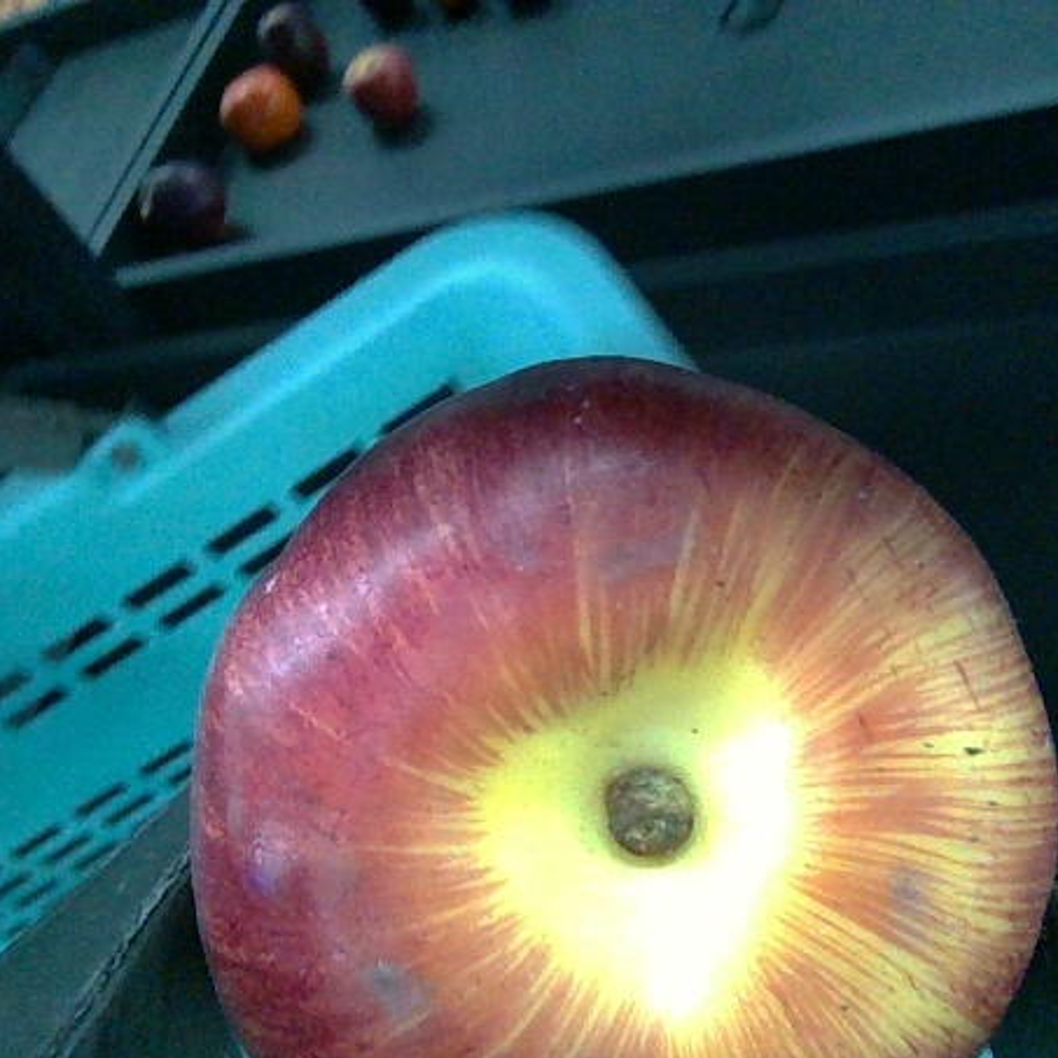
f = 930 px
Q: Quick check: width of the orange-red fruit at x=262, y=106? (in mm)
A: 83 millimetres wide.
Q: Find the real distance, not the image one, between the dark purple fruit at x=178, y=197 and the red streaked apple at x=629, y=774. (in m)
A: Roughly 0.959 metres in a straight line.
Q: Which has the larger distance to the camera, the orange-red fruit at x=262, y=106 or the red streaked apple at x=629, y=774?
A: My answer is the orange-red fruit.
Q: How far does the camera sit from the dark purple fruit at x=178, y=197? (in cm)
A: The depth is 88.2 centimetres.
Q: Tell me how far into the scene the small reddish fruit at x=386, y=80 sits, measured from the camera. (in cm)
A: Looks like 90.2 centimetres.
